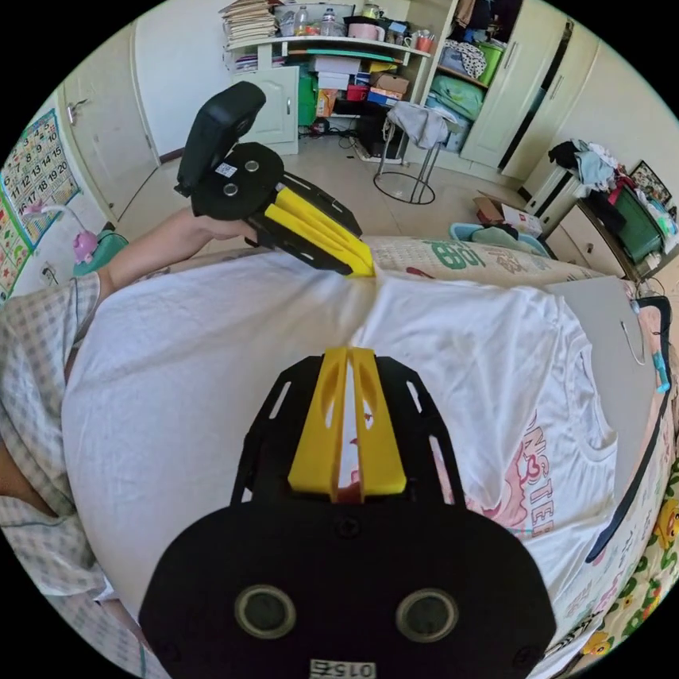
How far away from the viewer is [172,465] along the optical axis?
12.8cm

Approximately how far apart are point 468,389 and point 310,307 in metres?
0.169

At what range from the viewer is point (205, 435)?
0.455 ft

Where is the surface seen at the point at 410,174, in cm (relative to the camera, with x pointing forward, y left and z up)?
(144.7, -53.7, 130.6)

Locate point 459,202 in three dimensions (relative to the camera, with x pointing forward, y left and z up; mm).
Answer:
(1368, -883, 1047)

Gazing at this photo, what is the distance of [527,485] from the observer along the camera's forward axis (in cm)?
15.6

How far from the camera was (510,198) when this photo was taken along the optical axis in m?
1.613

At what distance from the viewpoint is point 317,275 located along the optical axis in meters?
0.221

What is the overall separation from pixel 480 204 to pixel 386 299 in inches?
60.60

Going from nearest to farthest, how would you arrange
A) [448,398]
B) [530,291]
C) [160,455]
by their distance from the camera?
[160,455]
[448,398]
[530,291]

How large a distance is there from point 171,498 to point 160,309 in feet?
0.578

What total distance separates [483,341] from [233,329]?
0.830 feet

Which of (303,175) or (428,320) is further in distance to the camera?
(303,175)

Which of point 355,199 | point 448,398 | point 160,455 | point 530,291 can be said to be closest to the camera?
point 160,455

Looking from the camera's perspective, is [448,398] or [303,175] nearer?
[448,398]

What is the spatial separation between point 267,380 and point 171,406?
0.083 metres

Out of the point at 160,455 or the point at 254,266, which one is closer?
the point at 160,455

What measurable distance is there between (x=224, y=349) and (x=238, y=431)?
70mm

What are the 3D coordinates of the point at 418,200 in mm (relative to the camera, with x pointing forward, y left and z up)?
(1282, -516, 931)

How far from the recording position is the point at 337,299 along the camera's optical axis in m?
0.213

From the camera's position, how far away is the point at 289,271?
0.724ft

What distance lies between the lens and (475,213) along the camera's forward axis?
133.8cm

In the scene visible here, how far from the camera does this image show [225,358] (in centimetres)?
17.2
